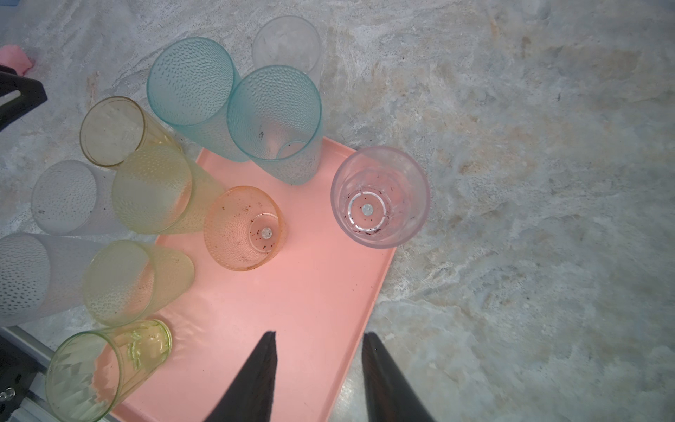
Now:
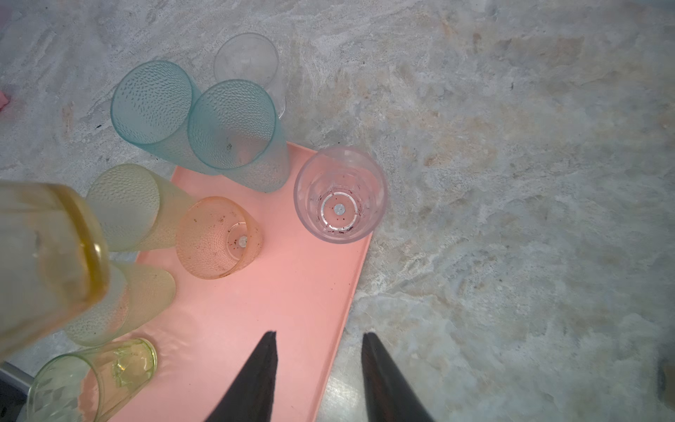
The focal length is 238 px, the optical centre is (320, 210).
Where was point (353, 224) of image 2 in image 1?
[381, 226]
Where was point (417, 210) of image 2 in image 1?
[448, 217]
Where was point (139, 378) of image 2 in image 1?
[155, 360]
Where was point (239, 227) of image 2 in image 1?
[263, 218]
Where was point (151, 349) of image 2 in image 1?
[166, 332]
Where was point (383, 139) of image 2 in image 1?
[417, 140]
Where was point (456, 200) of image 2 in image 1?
[489, 211]
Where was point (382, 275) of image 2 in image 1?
[405, 281]
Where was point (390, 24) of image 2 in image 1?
[434, 19]
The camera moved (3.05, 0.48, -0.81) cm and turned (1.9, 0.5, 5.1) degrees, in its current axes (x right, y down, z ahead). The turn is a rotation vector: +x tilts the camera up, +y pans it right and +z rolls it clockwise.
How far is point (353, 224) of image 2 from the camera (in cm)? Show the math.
Same point in image 1: (381, 226)
Lens distortion: small
With the camera's turn undone = (381, 226) rotated by (-1.9, -0.5, -5.1) degrees = (380, 228)
Disparity in x = 380 − 353 = 27 px
Pixels from centre = 380 − 320 = 60 px
Depth = (focal length × move right − pixels from centre × move ahead) / disparity = (238 × 3.05 − 60 × (-0.81)) / 27 = (725.9 − (-48.6)) / 27 = 774.5 / 27 = 28.7 cm
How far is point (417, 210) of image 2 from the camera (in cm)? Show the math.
Same point in image 1: (448, 217)
Lens distortion: small
With the camera's turn undone = (448, 217) rotated by (-1.9, -0.5, -5.1) degrees = (446, 214)
Disparity in x = 446 − 417 = 29 px
Pixels from centre = 446 − 320 = 126 px
Depth = (focal length × move right − pixels from centre × move ahead) / disparity = (238 × 3.05 − 126 × (-0.81)) / 29 = (725.9 − (-102.06)) / 29 = 827.96 / 29 = 28.6 cm
